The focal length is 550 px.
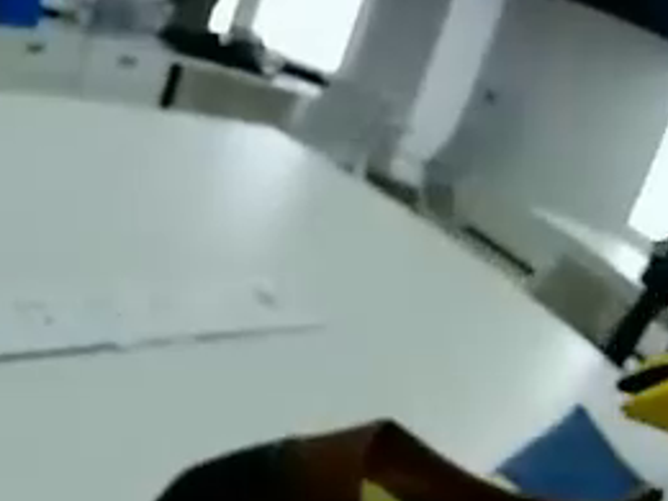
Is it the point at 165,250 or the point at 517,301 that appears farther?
the point at 517,301

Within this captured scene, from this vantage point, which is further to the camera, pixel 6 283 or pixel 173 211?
pixel 173 211

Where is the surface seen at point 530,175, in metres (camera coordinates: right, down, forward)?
(1.664, -0.653, 4.347)

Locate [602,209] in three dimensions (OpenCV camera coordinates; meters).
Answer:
(2.168, -0.398, 3.984)

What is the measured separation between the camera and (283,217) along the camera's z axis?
575 mm

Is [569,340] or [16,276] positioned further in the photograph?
[569,340]

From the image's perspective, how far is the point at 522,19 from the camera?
4388 millimetres

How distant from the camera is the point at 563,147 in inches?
164.39

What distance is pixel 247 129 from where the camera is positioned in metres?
0.970

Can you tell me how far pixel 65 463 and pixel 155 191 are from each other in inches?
13.82

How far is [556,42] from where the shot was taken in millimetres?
4223

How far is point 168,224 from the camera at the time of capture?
0.435 meters

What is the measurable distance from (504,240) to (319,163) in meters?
3.838

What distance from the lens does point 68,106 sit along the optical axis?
0.692 meters

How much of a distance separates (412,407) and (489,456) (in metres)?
0.061

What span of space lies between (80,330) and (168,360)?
0.162 feet

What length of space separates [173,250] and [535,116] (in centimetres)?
450.2

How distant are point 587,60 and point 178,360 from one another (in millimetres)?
4751

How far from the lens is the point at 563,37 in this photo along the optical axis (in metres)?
4.183

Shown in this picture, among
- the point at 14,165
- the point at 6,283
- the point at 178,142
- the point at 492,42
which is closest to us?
the point at 6,283

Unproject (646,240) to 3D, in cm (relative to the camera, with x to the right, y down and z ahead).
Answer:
(246.6, -18.5, 375.9)

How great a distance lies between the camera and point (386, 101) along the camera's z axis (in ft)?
8.245

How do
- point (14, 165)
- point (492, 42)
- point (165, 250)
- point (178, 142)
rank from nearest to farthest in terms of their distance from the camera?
point (165, 250)
point (14, 165)
point (178, 142)
point (492, 42)
